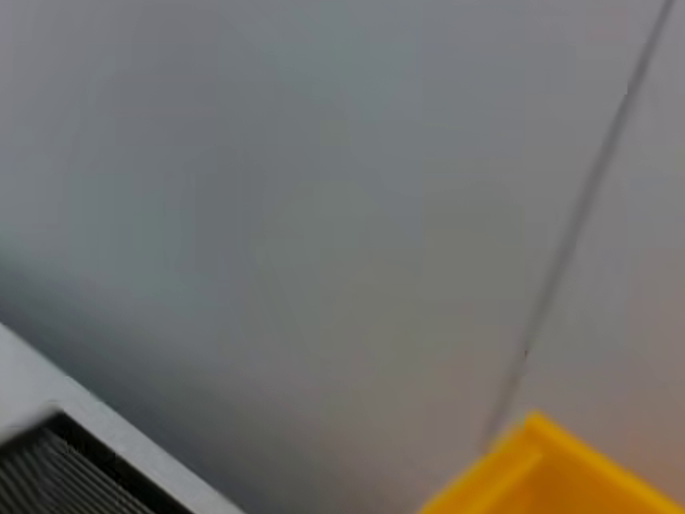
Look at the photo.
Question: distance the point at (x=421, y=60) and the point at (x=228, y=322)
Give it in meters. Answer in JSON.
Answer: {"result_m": 0.152}

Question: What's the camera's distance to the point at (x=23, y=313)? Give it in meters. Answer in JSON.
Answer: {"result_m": 0.497}

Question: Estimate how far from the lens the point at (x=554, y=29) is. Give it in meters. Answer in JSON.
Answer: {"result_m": 0.301}

